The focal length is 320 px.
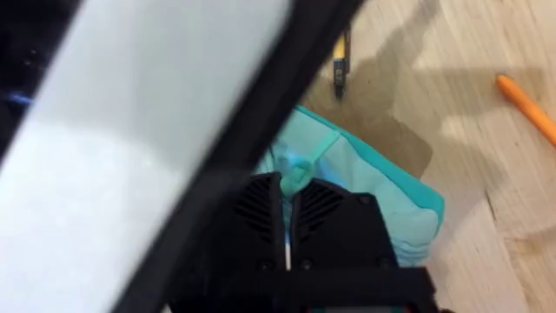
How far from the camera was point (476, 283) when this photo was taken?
11.80 inches

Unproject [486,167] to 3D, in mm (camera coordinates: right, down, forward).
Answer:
(179, 14, 279)

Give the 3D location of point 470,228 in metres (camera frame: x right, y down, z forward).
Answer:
(0.173, 0.070, 0.292)

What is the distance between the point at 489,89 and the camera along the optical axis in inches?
10.50

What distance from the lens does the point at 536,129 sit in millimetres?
263

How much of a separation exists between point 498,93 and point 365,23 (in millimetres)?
126

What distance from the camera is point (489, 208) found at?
0.932 ft

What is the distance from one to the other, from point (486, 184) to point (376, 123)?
10.9 cm

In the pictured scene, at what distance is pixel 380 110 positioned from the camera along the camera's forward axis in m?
0.29

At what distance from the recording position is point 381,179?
0.27 m

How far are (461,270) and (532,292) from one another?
0.06 meters

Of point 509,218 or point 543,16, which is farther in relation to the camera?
point 509,218

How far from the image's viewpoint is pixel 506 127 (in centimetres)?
26.9

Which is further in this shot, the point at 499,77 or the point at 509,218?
the point at 509,218

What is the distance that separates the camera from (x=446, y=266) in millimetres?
304

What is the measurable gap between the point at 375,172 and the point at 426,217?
0.181ft

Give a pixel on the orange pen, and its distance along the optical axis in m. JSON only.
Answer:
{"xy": [530, 106], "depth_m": 0.255}
